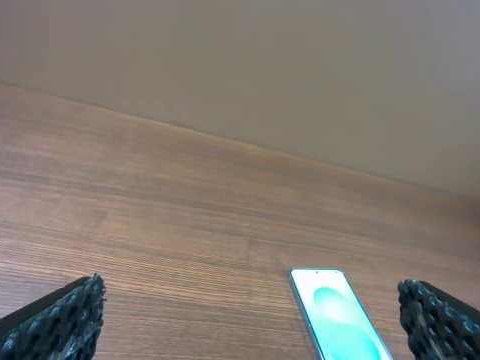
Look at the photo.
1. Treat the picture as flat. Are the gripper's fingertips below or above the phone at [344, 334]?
The gripper's fingertips appear above the phone at [344, 334] in the picture.
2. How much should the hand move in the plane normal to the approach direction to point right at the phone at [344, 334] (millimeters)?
Move 82 millimeters right and 189 millimeters down.
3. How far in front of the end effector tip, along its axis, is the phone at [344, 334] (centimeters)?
Something like 13.7 centimeters.
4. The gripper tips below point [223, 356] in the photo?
No.
